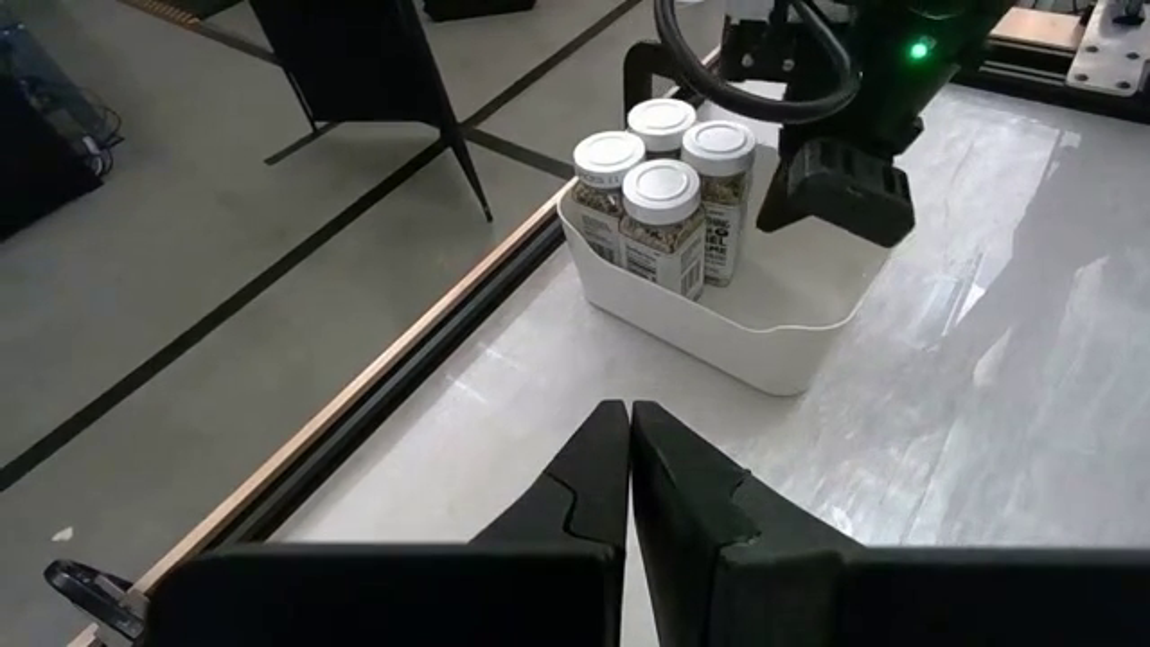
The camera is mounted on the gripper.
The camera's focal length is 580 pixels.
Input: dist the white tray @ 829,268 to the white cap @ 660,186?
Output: 159 mm
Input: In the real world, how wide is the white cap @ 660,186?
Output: 41 mm
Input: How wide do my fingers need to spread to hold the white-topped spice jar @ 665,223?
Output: 50 mm
